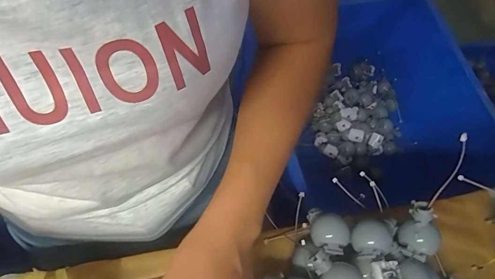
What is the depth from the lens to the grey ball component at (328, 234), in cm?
34.4
